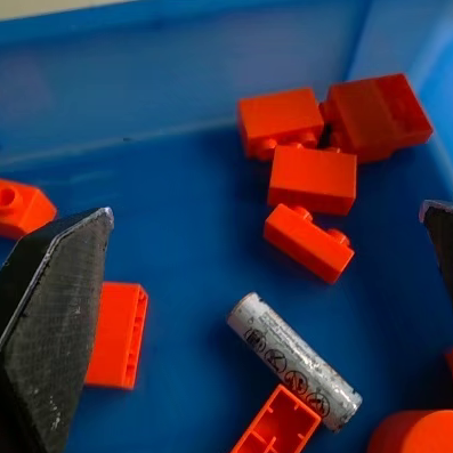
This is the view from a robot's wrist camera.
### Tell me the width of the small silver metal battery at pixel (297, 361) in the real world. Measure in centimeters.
1.4

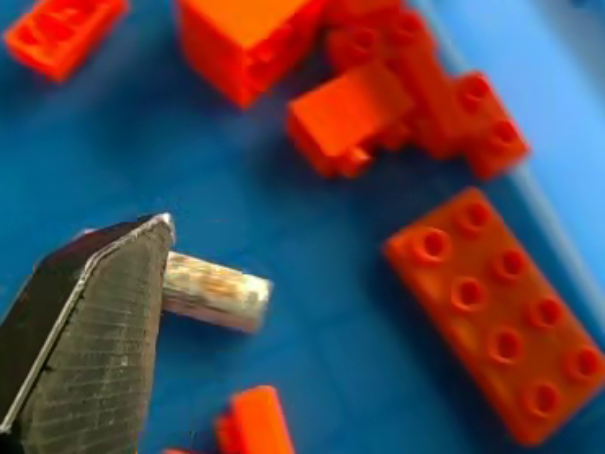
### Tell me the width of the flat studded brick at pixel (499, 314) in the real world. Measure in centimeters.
3.0

